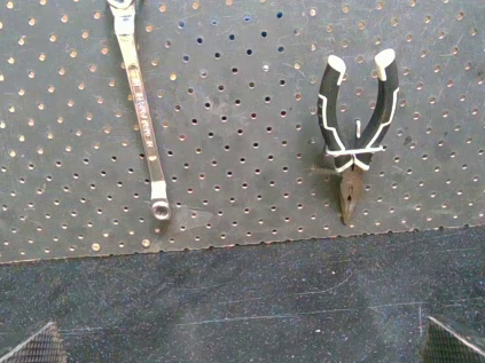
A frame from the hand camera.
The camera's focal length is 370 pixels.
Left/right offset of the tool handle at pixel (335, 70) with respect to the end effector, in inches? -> right by 2.5 inches
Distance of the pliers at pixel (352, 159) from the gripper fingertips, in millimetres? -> around 253 millimetres
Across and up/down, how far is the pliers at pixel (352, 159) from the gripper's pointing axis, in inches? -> right by 3.4 inches, down by 1.3 inches
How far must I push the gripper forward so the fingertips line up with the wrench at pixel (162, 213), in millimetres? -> around 245 millimetres
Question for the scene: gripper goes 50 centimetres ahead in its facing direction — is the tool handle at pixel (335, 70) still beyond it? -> no
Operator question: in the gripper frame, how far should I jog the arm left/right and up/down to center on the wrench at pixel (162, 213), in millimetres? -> left by 84 millimetres, down by 95 millimetres
